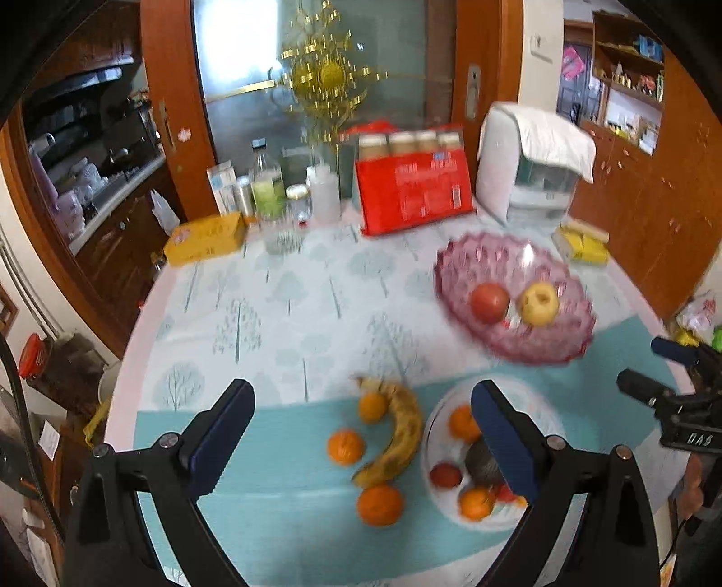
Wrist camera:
> Range to the point at (463, 216) in meters? Digits only.
0.623
> Using depth, how far is the point at (453, 353) from the spotted banana seen at (397, 440) in meters? Digits only.
0.159
> Camera-to-point at (242, 92) range in meters? Digits only.
0.453
> From the camera, how far is the point at (201, 346) in meters? Digits only.
0.388
> What's the spatial distance between the point at (127, 342) and the tablecloth seen at (280, 307) in meters? Digits only.
1.201
> Which sits in front relative to the camera, the tablecloth seen at (280, 307) or the spotted banana seen at (397, 440)?
spotted banana
